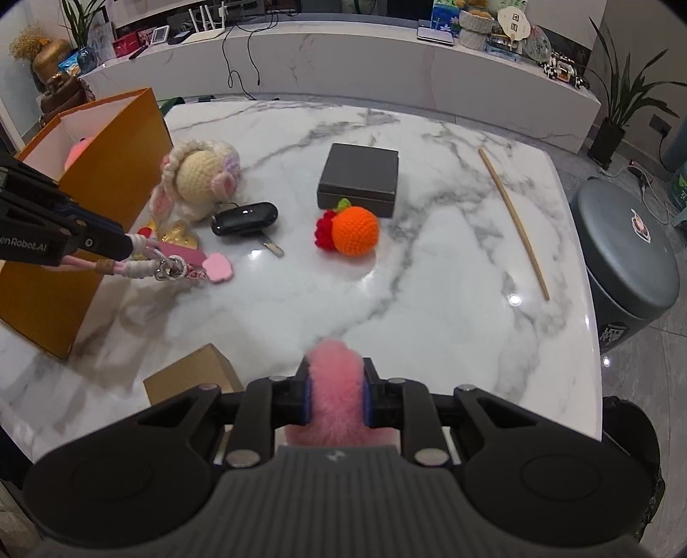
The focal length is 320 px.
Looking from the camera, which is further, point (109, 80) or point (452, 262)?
point (109, 80)

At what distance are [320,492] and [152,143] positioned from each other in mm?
405

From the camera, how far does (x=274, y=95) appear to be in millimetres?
1243

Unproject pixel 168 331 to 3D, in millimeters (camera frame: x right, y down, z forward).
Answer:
(-147, 37, 252)

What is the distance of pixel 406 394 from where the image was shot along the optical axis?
0.294 feet

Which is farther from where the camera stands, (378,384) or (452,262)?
(452,262)

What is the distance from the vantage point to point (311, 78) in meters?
1.168

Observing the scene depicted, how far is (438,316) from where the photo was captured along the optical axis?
25.9cm

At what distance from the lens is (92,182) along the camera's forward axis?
238 millimetres

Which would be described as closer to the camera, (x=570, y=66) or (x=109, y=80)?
(x=570, y=66)

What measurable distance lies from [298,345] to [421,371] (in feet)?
0.319

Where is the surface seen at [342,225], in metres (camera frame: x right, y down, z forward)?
(0.004, -0.052, 0.261)

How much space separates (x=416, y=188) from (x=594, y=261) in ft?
0.880

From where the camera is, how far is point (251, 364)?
0.785 feet

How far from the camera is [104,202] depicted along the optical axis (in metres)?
0.262

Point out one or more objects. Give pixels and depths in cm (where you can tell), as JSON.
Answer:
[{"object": "brown cardboard box", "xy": [193, 378]}, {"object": "pink fur pom-pom", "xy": [335, 378], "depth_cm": 11.3}, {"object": "grey stool", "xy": [631, 257]}, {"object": "lanyard", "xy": [142, 268], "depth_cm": 21.2}]

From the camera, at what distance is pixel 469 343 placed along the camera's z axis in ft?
0.808

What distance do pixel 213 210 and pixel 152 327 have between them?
131 millimetres
